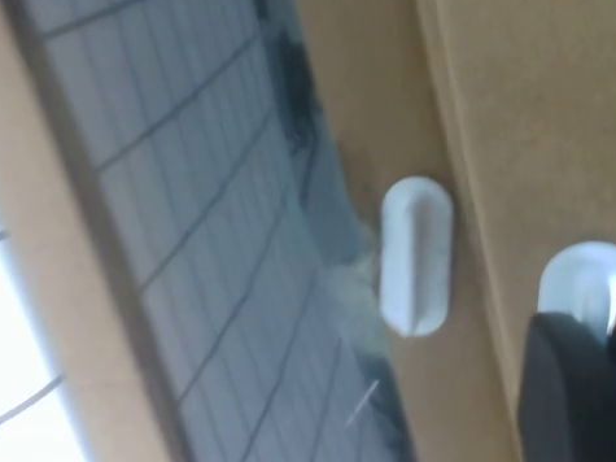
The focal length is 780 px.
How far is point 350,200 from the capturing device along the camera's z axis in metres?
0.187

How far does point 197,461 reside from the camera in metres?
0.236

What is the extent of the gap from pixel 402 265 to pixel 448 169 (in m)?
0.025

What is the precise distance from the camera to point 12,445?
234mm

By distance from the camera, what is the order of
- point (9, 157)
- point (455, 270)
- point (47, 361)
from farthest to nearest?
point (47, 361)
point (9, 157)
point (455, 270)

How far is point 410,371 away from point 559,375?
0.101 meters

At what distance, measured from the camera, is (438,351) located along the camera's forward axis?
192 mm

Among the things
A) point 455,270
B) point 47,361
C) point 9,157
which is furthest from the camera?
point 47,361

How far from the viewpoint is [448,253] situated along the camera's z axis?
0.182 metres

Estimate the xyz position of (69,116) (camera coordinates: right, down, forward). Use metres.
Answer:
(-0.063, -0.031, 0.208)

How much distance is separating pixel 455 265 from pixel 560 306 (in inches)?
2.55

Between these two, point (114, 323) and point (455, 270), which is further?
point (114, 323)

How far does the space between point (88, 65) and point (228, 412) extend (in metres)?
0.105

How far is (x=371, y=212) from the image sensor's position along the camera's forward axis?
0.186m

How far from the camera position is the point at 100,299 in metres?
0.227

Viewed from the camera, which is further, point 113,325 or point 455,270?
point 113,325

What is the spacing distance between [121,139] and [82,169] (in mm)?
15

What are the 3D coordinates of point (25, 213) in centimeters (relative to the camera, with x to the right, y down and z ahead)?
(-8.1, -0.5, 22.4)

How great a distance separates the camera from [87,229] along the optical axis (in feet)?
0.718

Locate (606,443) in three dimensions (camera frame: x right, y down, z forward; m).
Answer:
(0.027, 0.020, 0.074)

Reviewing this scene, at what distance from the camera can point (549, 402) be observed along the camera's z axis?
0.104 meters

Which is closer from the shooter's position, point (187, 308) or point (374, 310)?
point (374, 310)

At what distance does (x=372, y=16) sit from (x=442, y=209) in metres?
0.046
